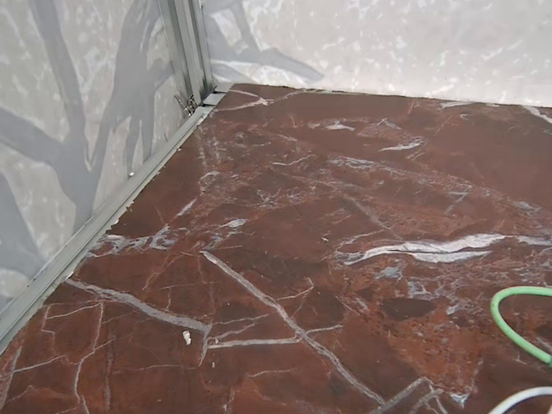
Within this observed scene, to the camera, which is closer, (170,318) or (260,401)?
(260,401)

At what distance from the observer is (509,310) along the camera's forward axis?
213 mm

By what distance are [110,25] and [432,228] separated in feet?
1.06

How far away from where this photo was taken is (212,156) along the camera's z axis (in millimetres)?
348

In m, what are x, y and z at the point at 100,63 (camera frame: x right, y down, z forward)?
(-0.160, -0.119, 0.374)

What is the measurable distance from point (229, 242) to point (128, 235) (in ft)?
0.24

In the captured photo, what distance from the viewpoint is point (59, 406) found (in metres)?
0.19

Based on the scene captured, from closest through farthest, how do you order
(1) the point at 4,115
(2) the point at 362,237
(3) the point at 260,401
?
(3) the point at 260,401
(2) the point at 362,237
(1) the point at 4,115

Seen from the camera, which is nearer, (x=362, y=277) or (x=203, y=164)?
(x=362, y=277)

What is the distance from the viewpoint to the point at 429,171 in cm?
31.0

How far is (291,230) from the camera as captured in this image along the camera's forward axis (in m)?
0.27

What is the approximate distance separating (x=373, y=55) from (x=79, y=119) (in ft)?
0.95

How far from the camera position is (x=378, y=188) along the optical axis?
0.980ft

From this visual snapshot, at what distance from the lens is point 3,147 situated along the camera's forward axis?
295 mm

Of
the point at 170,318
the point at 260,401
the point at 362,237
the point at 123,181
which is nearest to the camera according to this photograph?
the point at 260,401

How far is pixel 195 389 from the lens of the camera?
0.19m

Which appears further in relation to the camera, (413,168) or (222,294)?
(413,168)

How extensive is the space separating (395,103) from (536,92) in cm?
13.2

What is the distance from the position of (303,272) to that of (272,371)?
0.07 metres

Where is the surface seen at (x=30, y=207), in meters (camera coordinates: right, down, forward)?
(-0.198, 0.002, 0.317)

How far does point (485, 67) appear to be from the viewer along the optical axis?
40.3 centimetres

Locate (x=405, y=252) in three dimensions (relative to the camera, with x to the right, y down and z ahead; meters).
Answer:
(0.079, 0.028, 0.250)

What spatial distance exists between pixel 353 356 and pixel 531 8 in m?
0.33
